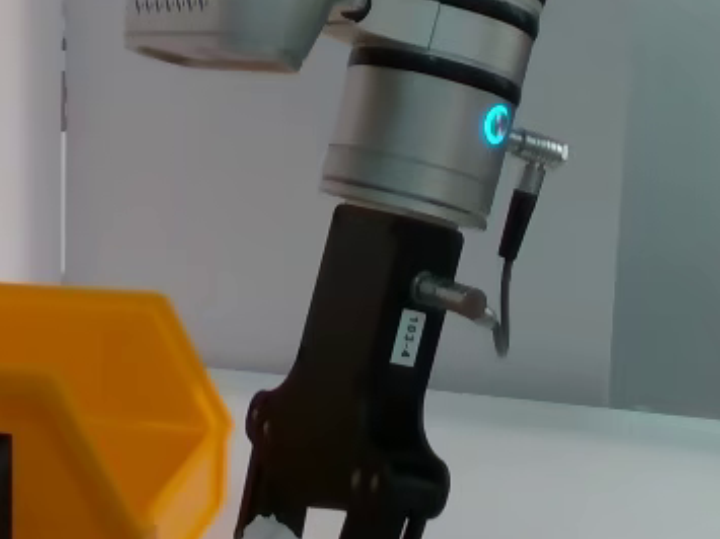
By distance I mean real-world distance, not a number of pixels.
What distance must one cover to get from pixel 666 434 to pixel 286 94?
34.8 cm

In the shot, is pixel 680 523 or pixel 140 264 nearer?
pixel 680 523

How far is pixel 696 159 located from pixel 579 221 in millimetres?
1888

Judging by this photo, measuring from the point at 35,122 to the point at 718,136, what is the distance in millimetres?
2034

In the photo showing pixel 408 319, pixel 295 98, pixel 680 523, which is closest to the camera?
pixel 408 319

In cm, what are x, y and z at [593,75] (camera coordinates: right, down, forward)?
(16.0, -13.3, 84.6)

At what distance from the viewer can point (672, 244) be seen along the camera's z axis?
105.99 inches

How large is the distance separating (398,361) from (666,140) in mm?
2376

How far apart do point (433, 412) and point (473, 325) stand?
9.7cm

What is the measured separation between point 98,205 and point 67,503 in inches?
19.77

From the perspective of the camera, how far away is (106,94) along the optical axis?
90.6 centimetres

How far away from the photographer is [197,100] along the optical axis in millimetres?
895

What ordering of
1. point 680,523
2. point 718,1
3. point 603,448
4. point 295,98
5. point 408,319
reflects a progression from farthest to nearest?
point 718,1 → point 295,98 → point 603,448 → point 680,523 → point 408,319

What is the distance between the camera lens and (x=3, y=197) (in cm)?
83.6

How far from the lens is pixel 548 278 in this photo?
2.874ft

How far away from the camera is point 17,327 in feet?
1.900

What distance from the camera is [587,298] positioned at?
34.43 inches

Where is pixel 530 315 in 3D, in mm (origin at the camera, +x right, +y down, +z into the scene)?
(121, 32, 883)

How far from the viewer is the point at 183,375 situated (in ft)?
1.868

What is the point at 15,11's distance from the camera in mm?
832

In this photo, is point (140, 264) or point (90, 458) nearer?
point (90, 458)

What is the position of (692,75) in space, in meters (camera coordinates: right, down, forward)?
(0.706, -0.413, 2.634)

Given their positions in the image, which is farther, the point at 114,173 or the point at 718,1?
the point at 718,1
